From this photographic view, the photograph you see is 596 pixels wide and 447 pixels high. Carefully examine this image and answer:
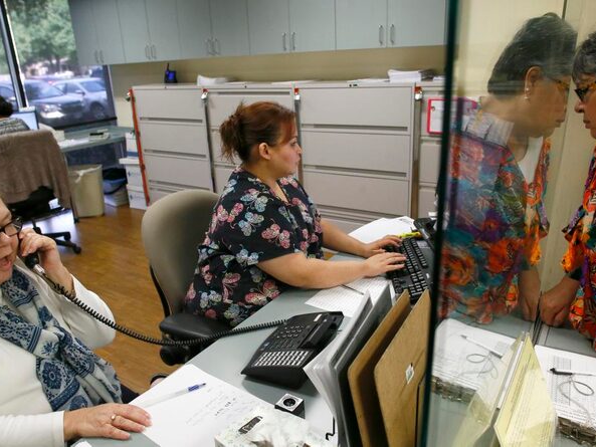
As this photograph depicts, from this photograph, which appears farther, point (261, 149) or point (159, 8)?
point (159, 8)

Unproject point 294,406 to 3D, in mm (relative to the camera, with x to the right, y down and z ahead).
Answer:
(-7, 395, 1013)

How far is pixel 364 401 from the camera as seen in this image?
2.28 feet

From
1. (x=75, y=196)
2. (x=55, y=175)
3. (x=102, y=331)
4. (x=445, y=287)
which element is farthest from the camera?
(x=75, y=196)

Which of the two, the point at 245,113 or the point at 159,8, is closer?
the point at 245,113

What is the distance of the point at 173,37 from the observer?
4.39m

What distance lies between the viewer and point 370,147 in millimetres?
3565

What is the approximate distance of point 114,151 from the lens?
5917mm

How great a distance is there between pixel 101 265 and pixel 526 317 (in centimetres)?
340

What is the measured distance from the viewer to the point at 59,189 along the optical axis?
3.86 m

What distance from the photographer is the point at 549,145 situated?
1.09 metres

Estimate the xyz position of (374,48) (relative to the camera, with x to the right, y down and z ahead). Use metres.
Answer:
(0.59, -1.35, 3.64)

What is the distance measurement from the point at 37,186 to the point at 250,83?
192 cm

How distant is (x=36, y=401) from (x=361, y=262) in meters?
1.02

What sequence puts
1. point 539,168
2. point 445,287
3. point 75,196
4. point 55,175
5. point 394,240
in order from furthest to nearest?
1. point 75,196
2. point 55,175
3. point 394,240
4. point 539,168
5. point 445,287

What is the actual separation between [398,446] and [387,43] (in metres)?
3.15

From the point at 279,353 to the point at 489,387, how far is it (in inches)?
22.6

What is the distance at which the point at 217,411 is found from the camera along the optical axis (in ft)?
3.41

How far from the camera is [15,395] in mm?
1099

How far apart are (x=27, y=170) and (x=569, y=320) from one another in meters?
3.71

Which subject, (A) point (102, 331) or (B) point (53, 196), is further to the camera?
(B) point (53, 196)

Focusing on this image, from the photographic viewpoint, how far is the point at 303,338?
1.18m

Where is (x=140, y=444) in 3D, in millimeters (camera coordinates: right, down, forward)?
(-327, 458, 966)
